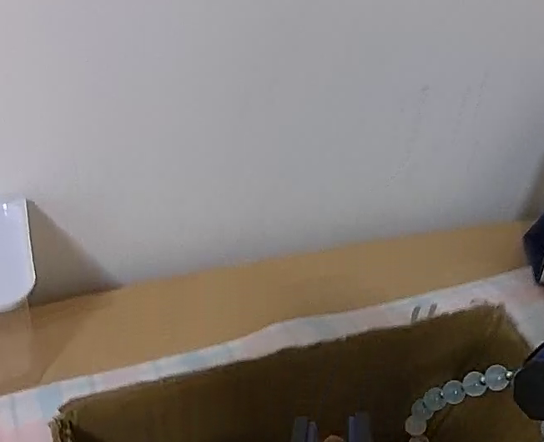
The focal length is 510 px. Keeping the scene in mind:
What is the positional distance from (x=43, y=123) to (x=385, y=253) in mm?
282

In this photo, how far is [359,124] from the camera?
370mm

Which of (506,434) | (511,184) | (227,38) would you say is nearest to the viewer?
(506,434)

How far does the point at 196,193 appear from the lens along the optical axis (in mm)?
350

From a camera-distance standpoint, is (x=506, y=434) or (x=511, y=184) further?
(x=511, y=184)

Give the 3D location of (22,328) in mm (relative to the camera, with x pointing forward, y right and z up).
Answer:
(301, -164, -63)

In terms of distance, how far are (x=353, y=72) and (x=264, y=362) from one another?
241 millimetres

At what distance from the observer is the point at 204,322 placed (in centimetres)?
33.0

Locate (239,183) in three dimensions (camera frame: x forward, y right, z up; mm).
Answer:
(360, -23, 26)

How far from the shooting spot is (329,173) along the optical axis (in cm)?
38.4

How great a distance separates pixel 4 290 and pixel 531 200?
511 mm

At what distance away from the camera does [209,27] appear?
28.6 centimetres

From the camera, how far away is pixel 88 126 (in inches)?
11.39

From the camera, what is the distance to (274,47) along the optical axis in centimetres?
31.0

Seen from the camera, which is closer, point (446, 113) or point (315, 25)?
point (315, 25)

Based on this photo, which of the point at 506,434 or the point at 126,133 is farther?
the point at 126,133

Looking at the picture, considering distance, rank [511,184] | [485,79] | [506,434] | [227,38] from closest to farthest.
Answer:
[506,434], [227,38], [485,79], [511,184]

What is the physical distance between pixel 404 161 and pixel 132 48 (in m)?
0.231

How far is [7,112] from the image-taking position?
26.1 centimetres

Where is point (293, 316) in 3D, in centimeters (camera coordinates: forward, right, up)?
(34.5, 1.4, -6.5)

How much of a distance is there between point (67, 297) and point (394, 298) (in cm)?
24.0

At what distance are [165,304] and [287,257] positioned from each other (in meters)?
0.107

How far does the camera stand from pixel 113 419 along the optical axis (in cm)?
14.7
